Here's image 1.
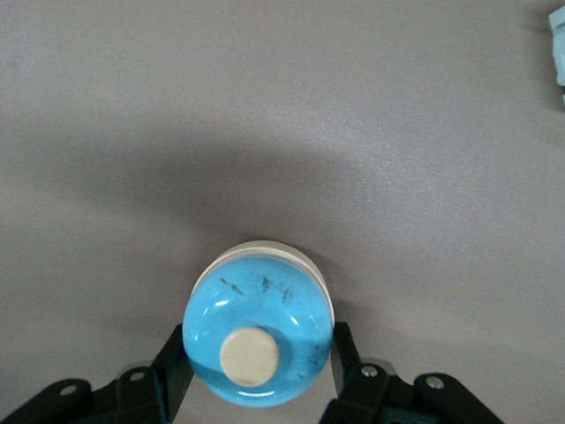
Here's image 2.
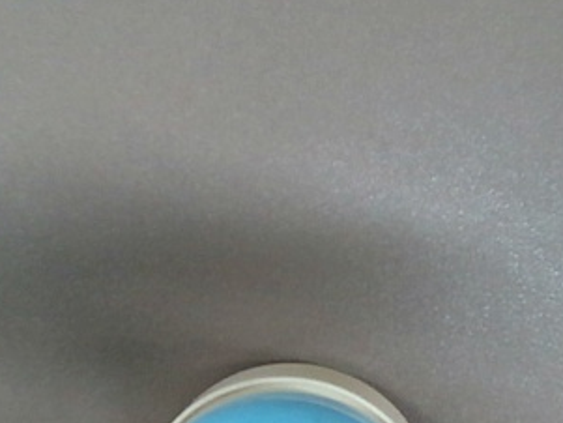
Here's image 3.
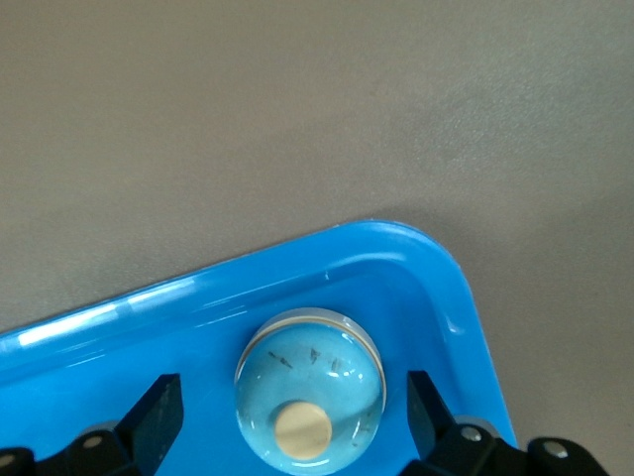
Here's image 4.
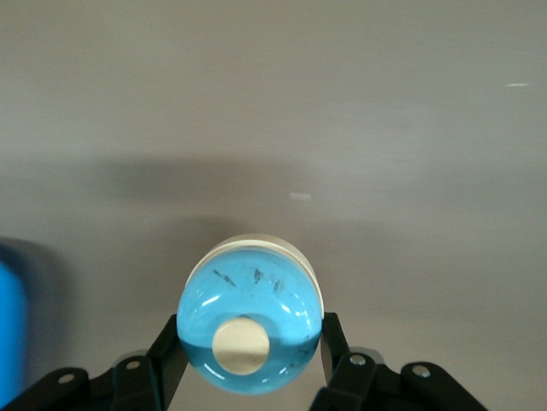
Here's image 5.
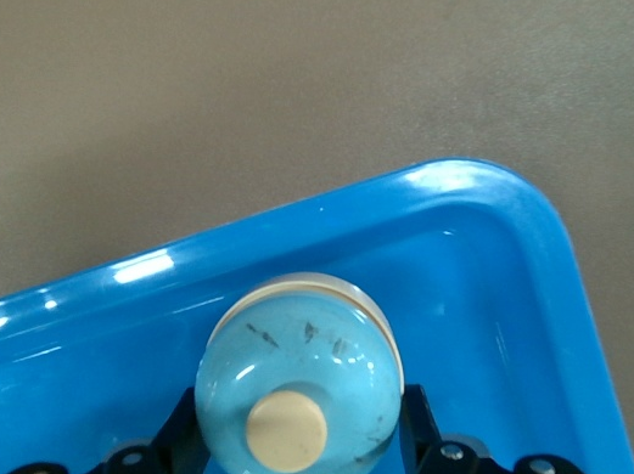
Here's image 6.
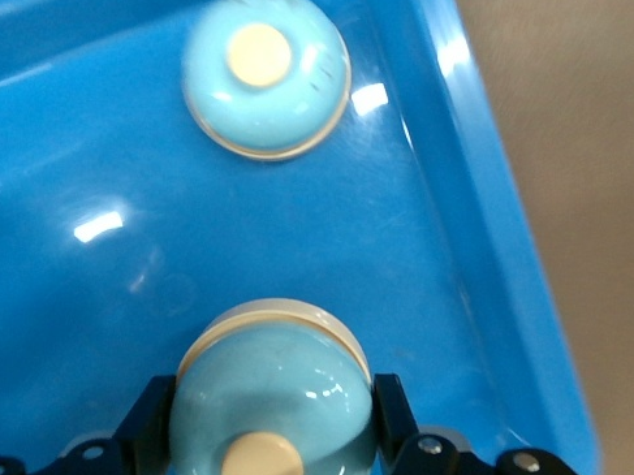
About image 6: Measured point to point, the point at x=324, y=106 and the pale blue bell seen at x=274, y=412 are 4 inches apart.
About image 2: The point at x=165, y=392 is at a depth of 6 inches.
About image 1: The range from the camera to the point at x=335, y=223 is 6 inches.
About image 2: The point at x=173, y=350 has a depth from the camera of 6 inches.
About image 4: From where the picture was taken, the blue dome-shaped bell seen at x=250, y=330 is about 4 inches away.
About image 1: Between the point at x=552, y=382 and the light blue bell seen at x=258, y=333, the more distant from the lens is the point at x=552, y=382.
